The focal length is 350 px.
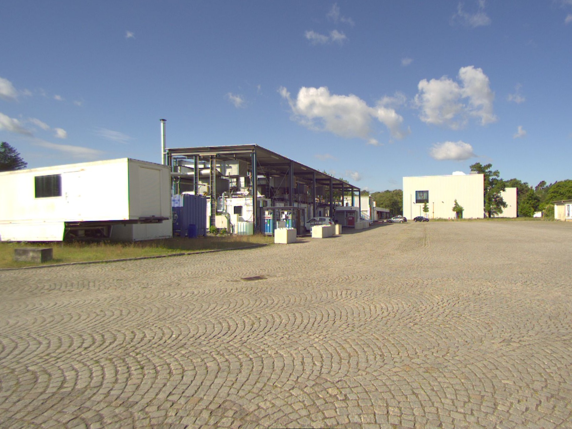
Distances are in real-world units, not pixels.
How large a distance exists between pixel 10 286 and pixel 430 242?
17406mm

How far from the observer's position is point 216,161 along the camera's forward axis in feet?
96.9

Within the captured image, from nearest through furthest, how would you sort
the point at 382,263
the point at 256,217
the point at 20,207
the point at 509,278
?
the point at 509,278, the point at 382,263, the point at 20,207, the point at 256,217

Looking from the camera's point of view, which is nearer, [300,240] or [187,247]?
[187,247]

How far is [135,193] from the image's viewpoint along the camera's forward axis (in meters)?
15.2

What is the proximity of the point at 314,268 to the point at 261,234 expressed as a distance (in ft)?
40.3

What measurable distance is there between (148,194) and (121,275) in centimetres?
692

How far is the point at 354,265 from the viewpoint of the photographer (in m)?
10.1

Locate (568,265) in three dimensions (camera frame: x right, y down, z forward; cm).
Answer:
(762, 131, 908)

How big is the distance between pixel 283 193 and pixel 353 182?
93.6ft

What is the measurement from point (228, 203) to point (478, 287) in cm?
2378

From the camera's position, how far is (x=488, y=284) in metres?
7.04

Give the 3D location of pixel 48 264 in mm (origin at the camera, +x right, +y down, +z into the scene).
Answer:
(-7672, 1545, 11823)

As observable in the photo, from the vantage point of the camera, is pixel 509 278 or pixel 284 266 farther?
pixel 284 266

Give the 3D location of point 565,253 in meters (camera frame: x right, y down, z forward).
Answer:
(9.76, 1.30, 11.76)

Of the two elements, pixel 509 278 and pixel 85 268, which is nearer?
pixel 509 278

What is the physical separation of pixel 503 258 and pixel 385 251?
15.4 ft

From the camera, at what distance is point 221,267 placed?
1068 centimetres

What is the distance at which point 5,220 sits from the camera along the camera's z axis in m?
17.9

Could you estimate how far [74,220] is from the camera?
16.3m

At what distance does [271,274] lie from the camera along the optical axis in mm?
9845

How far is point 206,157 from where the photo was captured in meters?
35.7

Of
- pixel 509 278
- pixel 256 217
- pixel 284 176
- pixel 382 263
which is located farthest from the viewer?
pixel 284 176
